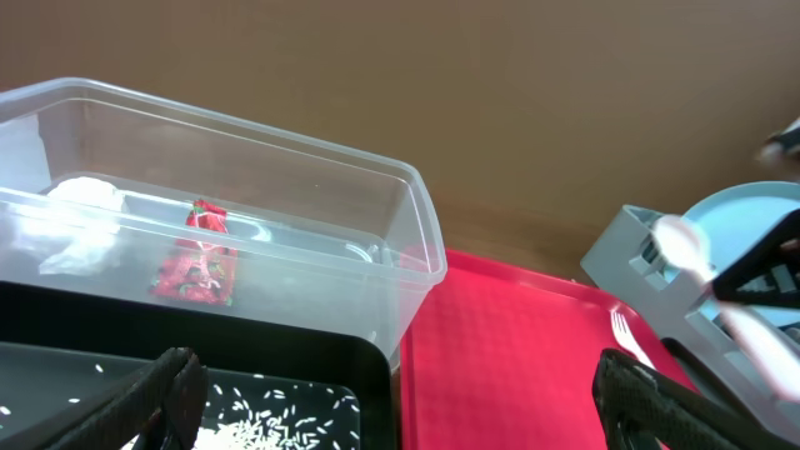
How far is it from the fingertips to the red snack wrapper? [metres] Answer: Approximately 0.194 metres.
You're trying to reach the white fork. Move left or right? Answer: Right.
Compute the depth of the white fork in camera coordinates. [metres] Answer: Approximately 0.436 metres.
